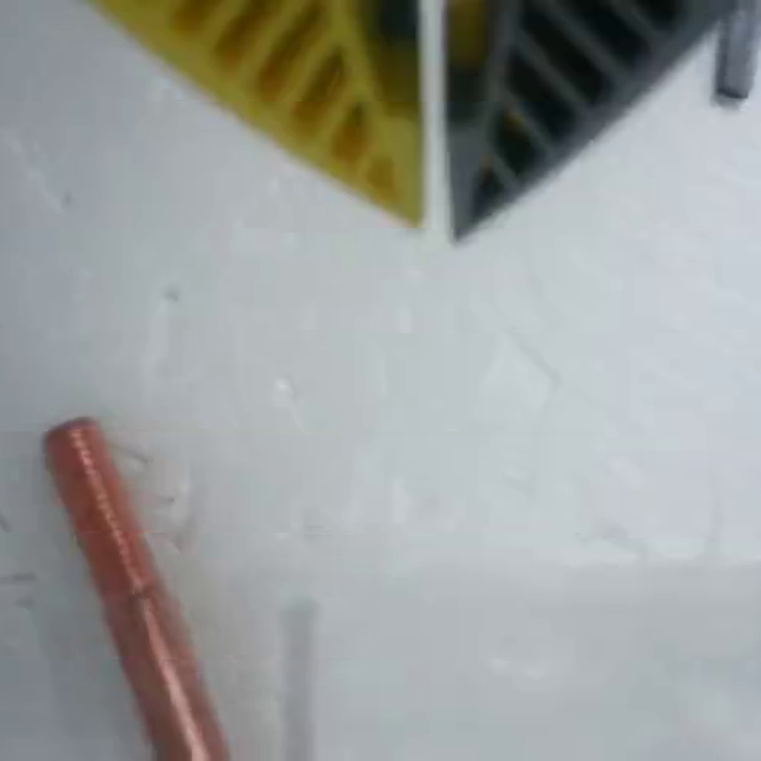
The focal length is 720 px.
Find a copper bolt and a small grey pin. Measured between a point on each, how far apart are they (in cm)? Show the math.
Copper bolt: at (91, 484), depth ≈ 23.0 cm
Small grey pin: at (742, 32), depth ≈ 23.5 cm
Gap in the image plane ≈ 25.5 cm
Depth gap = 23.5 − 23.0 = 0.5 cm
Distance = √(gap in the image plane² + depth gap²) = √(25.5² + 0.5²) = 25.5 cm
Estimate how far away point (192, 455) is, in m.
0.241
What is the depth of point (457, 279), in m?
0.239
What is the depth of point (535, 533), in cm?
23.5
